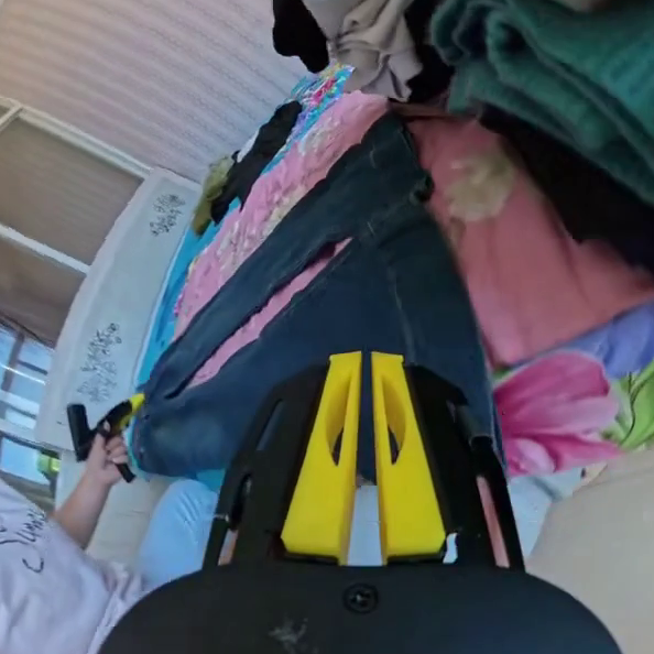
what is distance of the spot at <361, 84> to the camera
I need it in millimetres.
Roughly 386 millimetres.

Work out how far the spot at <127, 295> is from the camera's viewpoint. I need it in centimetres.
Depth: 163.8 centimetres.

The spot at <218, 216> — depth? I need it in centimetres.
Roughly 132.7 centimetres from the viewpoint.

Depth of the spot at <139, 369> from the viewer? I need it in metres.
Looks like 1.533 metres.

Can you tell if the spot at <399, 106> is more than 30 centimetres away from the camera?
Yes

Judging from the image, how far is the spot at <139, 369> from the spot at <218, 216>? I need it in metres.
About 0.920 metres.

